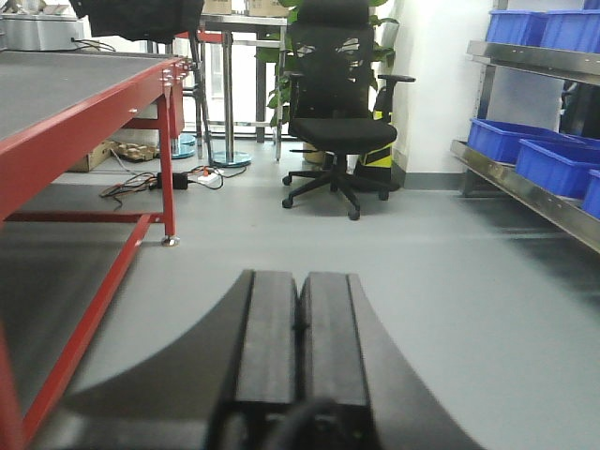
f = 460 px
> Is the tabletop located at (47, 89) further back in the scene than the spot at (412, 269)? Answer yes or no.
no
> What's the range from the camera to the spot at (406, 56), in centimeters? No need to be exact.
About 287 centimeters.
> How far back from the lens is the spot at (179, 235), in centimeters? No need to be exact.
Maybe 216 centimeters.
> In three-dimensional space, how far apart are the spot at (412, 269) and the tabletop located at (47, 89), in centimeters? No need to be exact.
149 centimeters
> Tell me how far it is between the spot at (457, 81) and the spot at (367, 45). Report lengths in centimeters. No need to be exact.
Looks like 56 centimeters.
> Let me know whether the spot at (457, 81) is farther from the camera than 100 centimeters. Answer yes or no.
yes
